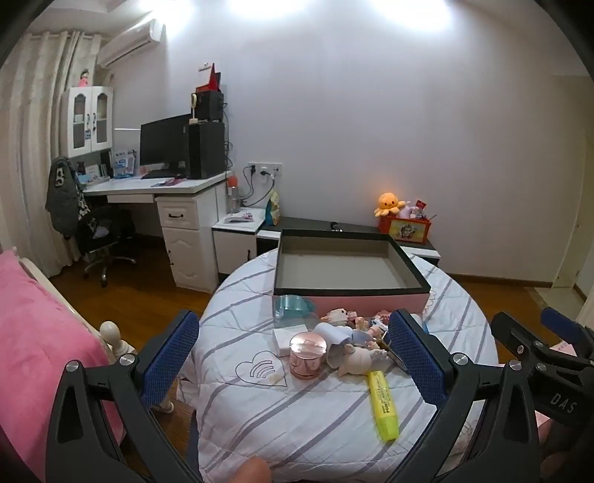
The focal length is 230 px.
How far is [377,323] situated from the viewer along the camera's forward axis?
0.329 metres

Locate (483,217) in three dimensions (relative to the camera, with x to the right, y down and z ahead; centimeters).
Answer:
(157.7, -22.5, 138.6)

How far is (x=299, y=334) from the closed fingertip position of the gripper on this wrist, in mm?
164

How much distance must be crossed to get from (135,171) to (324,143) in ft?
5.608

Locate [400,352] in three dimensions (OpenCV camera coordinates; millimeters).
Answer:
(52, 51, 91)

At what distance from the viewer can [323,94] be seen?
4.210 ft

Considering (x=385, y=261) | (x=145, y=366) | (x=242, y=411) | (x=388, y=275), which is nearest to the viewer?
(x=145, y=366)

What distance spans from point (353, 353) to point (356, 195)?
4.653ft

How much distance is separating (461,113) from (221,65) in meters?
1.811

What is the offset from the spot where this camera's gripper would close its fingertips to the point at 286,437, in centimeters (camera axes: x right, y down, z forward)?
(-0.5, 17.6, 5.4)

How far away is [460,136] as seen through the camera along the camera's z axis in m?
1.195

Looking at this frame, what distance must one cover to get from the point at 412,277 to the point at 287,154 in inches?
51.71

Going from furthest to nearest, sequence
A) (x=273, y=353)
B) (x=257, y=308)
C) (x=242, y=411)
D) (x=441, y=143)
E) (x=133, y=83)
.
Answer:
1. (x=133, y=83)
2. (x=441, y=143)
3. (x=257, y=308)
4. (x=273, y=353)
5. (x=242, y=411)

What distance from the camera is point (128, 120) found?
1.539m

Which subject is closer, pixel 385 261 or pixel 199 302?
pixel 385 261

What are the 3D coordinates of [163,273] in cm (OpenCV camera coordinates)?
(-102.5, 23.4, 162.5)

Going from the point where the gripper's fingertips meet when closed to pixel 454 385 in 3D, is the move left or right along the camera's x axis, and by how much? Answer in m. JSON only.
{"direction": "right", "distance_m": 0.055}

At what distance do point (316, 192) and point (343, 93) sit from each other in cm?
73.2

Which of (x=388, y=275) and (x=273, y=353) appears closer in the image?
(x=273, y=353)

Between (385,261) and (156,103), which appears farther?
(156,103)

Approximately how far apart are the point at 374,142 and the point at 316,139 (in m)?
0.396

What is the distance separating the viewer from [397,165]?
1.398 meters

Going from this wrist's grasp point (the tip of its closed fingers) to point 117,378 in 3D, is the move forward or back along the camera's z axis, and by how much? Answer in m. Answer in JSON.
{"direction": "back", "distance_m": 0.080}

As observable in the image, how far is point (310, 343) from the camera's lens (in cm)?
26.3

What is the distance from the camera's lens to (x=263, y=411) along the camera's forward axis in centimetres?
21.3

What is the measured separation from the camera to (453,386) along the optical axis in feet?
0.165

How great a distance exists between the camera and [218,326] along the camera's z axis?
335 mm
